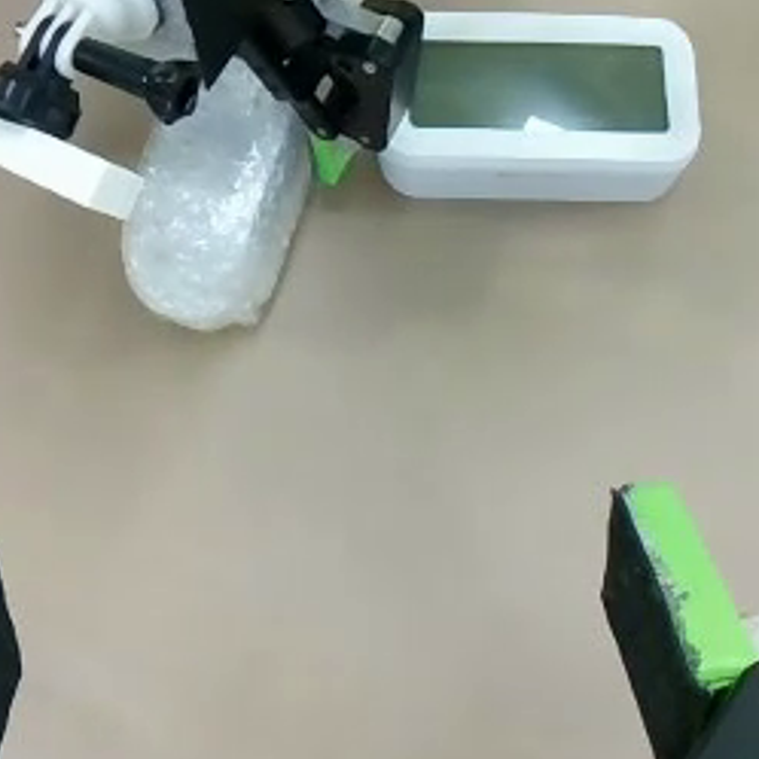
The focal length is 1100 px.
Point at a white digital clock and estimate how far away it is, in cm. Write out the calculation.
Position in the image: (556, 108)
Edges: (541, 16), (541, 199)
Size in the image = 199 - 16 = 183 px
True size ≈ 7.8 cm
Depth = focal length × true size / size in the image = 1100 × 7.8 / 183 = 46.9 cm
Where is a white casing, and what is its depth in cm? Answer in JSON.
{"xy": [547, 166], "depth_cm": 43.9}
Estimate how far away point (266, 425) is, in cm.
46.1
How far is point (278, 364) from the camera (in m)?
0.47
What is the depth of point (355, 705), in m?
0.42
